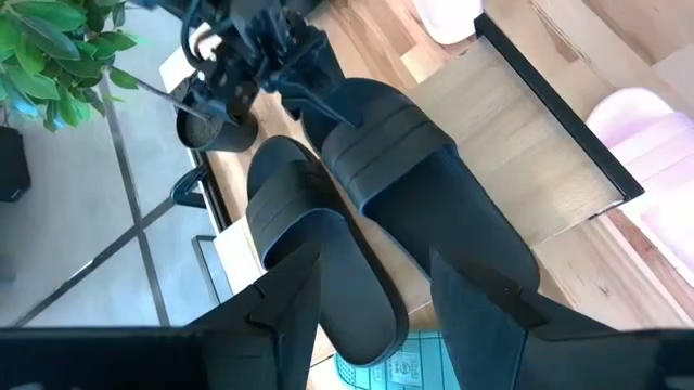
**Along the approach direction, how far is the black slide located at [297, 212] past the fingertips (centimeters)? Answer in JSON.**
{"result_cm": 21.1}

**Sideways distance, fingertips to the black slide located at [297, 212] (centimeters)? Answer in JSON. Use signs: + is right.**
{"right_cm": -6.0}

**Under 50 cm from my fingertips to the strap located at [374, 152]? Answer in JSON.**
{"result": true}

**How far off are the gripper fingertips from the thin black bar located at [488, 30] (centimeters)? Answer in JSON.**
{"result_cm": 32.5}

